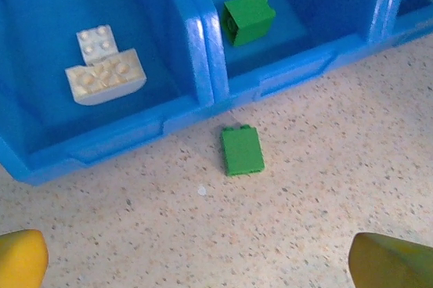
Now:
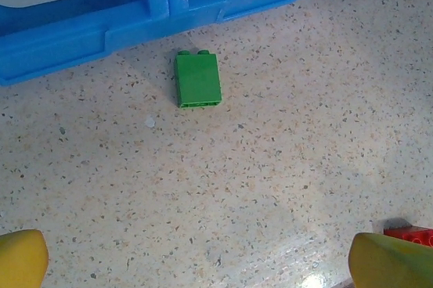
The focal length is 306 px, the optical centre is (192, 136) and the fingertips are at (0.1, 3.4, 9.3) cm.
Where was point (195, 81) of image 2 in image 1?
[239, 152]
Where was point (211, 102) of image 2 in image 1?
[256, 170]
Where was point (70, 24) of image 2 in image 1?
[136, 118]
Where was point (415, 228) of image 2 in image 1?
out of view
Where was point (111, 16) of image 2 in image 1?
[167, 108]
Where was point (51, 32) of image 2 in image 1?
[122, 125]
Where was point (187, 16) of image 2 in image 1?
[229, 101]
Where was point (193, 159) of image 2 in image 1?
[243, 222]
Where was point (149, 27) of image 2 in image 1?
[198, 113]
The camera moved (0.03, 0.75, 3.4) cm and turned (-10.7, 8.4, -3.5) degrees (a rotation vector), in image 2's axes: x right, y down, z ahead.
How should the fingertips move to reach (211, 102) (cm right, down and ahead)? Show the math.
In image 1: (256, 170)
Lens distortion: small
With the camera's turn undone = (256, 170) rotated by (10.7, -8.4, 3.5) degrees = (210, 115)
Parallax in y = 115 - 102 = 13 px
Pixels from centre = 115 - 136 = -21 px
Depth = (focal length * move down - pixels from centre * move ahead) / parallax = (306 * 0.75 - (-21) * 3.4) / 13 = (229.5 - (-71.4)) / 13 = 300.9 / 13 = 23.1 cm
Right of the camera = (x - centre x) * depth / focal length = (211 - 192) * 23.1 / 306 = 1.4 cm
Down from the camera = (y - centre y) * depth / focal length = (102 - 136) * 23.1 / 306 = -2.6 cm
From the fingertips = (right, down, depth) - fingertips = (1.4, -2.6, 23.1) - (0.1, 3.4, 9.3) = (1.3, -6.0, 13.8) cm
Between the fingers? no
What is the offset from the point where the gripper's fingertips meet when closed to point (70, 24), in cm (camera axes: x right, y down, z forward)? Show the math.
In image 1: (136, 118)
Lens distortion: small
With the camera's turn undone = (136, 118) rotated by (10.7, -8.4, 3.5) degrees = (89, 52)
Parallax in y = 52 - 24 = 28 px
Pixels from centre = 52 - 136 = -84 px
Depth = (focal length * move down - pixels from centre * move ahead) / parallax = (306 * 0.75 - (-84) * 3.4) / 28 = (229.5 - (-285.6)) / 28 = 515.1 / 28 = 18.4 cm
Right of the camera = (x - centre x) * depth / focal length = (70 - 192) * 18.4 / 306 = -7.3 cm
Down from the camera = (y - centre y) * depth / focal length = (24 - 136) * 18.4 / 306 = -6.7 cm
From the fingertips = (right, down, depth) - fingertips = (-7.3, -6.7, 18.4) - (0.1, 3.4, 9.3) = (-7.4, -10.1, 9.1) cm
Between the fingers? no
